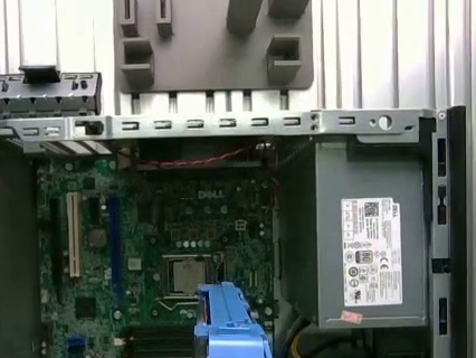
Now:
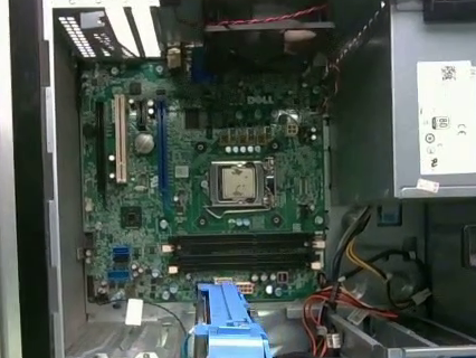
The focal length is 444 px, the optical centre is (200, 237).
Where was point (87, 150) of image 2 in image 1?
[43, 243]
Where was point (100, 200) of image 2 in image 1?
[55, 292]
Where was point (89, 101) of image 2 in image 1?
[45, 195]
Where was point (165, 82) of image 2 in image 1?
[118, 177]
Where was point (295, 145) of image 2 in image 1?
[245, 239]
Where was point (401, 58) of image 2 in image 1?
[325, 195]
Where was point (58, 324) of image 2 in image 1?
out of view
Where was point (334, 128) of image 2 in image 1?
[283, 221]
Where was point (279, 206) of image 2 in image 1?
hidden
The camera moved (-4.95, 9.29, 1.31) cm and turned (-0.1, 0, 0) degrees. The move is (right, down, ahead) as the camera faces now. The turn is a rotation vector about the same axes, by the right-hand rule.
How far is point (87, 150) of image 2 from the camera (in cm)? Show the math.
In image 1: (43, 243)
Lens distortion: small
Without the rotation = (43, 243) rotated by (0.1, 0, 0) degrees = (43, 242)
Shift in y = 242 - 150 = 92 px
Pixels from centre = 242 - 237 = 5 px
Depth = (focal length * move down - pixels from centre * move ahead) / shift = (444 * 9.29 - 5 * 1.31) / 92 = (4124.76 - 6.55) / 92 = 4118.21 / 92 = 44.8 cm
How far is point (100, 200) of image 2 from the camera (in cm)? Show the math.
In image 1: (55, 292)
Lens distortion: small
Without the rotation = (55, 292) rotated by (0.1, 0, 0) degrees = (55, 291)
Shift in y = 291 - 200 = 91 px
Pixels from centre = 291 - 237 = 54 px
Depth = (focal length * move down - pixels from centre * move ahead) / shift = (444 * 9.29 - 54 * 1.31) / 91 = (4124.76 - 70.74) / 91 = 4054.02 / 91 = 44.5 cm
